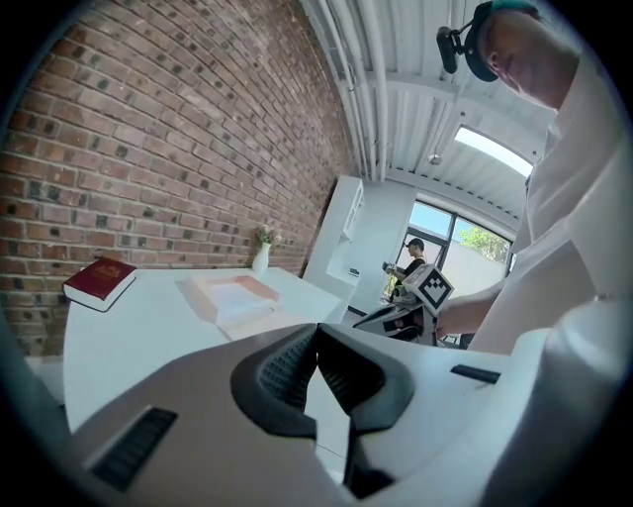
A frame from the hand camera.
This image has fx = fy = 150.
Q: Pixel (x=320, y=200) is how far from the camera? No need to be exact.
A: 178 cm, roughly.
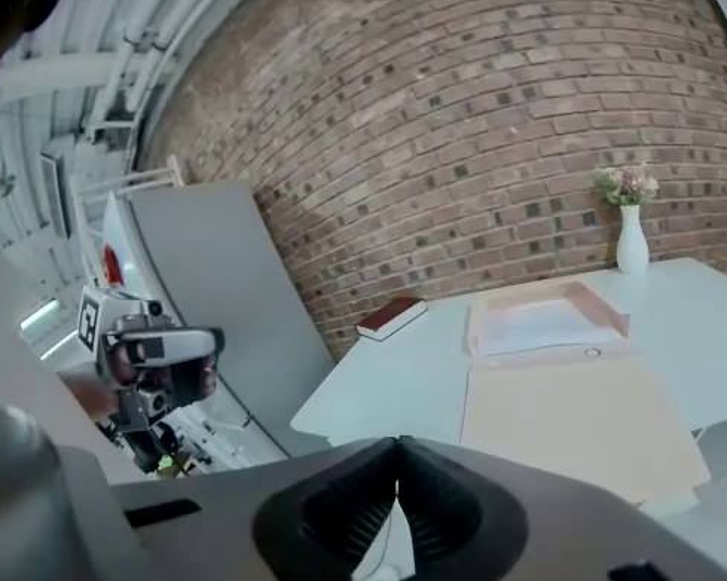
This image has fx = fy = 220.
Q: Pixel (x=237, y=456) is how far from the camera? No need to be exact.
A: 106 cm, roughly.
